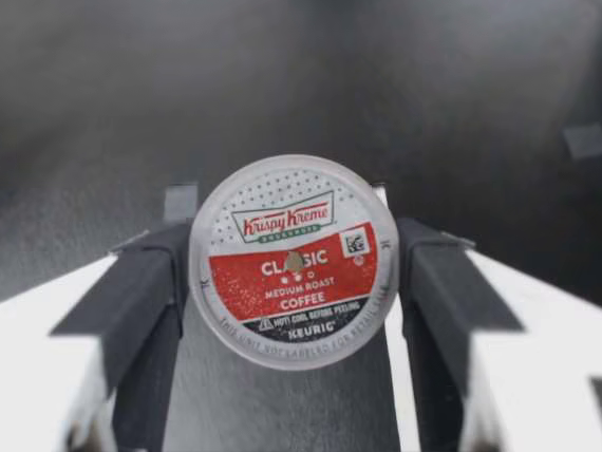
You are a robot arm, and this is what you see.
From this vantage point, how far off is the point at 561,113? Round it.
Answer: 36 centimeters
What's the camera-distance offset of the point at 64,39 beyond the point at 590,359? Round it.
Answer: 40 centimeters
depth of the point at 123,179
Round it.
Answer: 38 centimeters
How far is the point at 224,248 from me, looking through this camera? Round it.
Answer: 12 centimeters
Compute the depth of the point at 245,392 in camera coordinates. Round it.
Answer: 30 centimeters
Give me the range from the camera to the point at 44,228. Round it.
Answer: 37 centimeters
